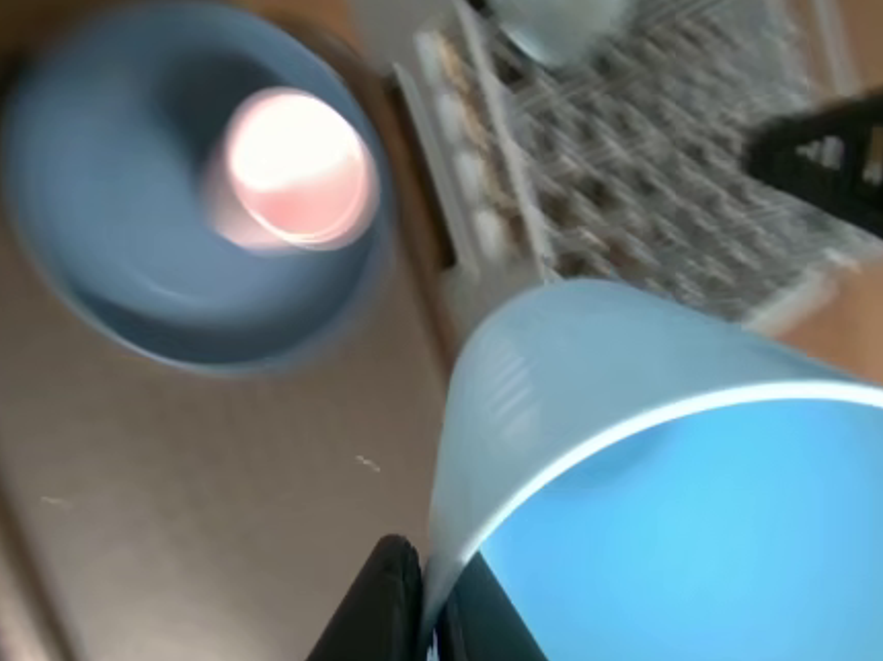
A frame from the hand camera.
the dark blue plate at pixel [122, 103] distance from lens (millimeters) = 371
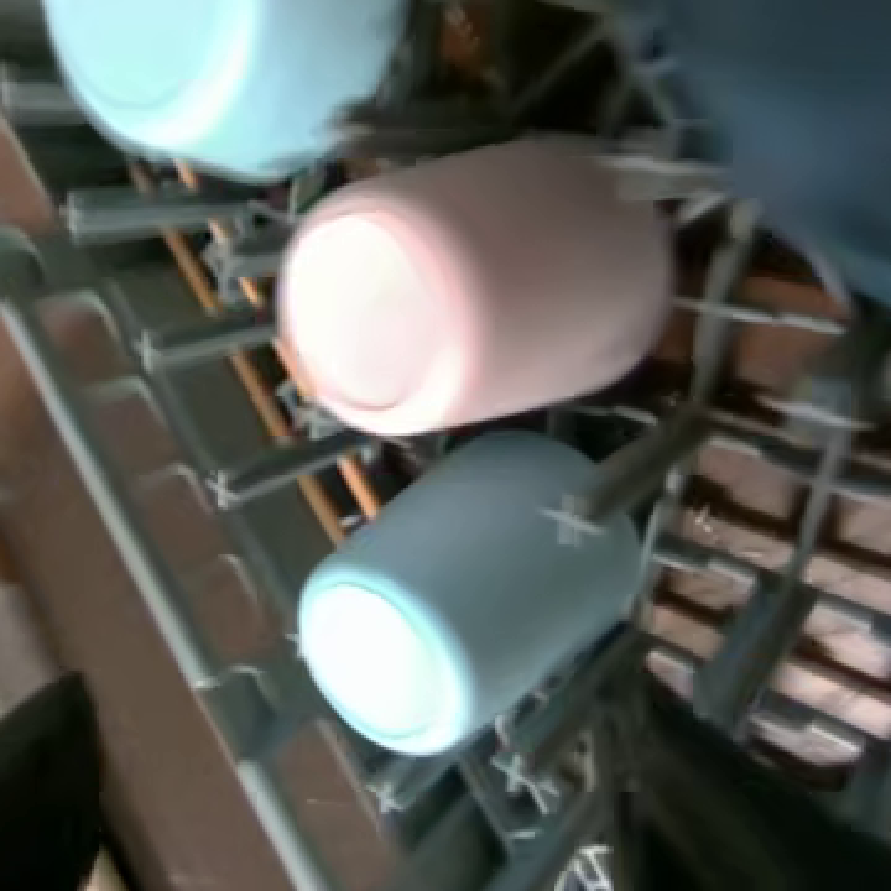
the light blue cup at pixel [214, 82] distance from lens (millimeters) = 210
